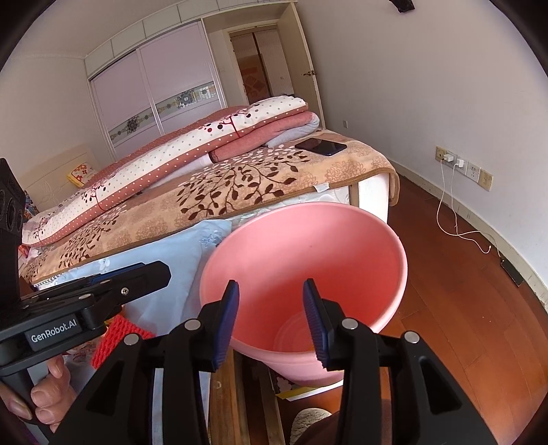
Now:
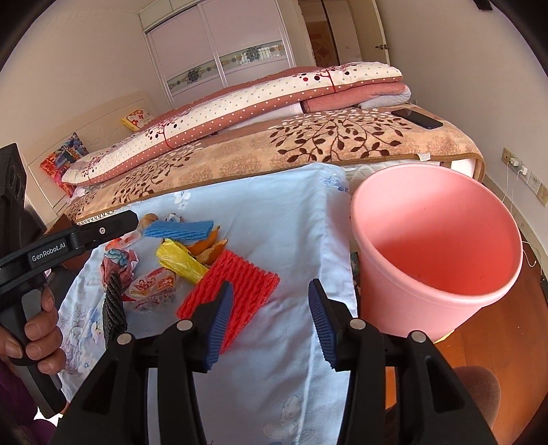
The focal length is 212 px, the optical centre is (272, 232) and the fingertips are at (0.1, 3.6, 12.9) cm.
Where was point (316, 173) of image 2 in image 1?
[198, 233]
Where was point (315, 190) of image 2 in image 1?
[193, 251]
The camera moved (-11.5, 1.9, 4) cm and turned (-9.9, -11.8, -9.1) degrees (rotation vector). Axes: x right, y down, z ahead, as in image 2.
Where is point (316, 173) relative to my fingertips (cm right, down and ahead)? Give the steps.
Match in image 1: (198, 233)
Lens distortion: too large to triangulate
Depth ≈ 31.3 cm
Right of the camera ≈ 6.9 cm
Down from the camera ≈ -9.1 cm
From the fingertips = (right, down, depth) − fingertips = (6.9, -9.1, 31.3) − (0.1, 3.6, 12.9) = (6.8, -12.7, 18.4) cm
If I closed now, would that point be between the fingertips? no
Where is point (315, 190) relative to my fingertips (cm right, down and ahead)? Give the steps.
Match in image 1: (193, 251)
Lens distortion: too large to triangulate
Depth ≈ 28.4 cm
Right of the camera ≈ 6.0 cm
Down from the camera ≈ -5.9 cm
From the fingertips = (right, down, depth) − fingertips = (6.0, -5.9, 28.4) − (0.1, 3.6, 12.9) = (5.9, -9.5, 15.5) cm
If I closed now, would that point be between the fingertips? no
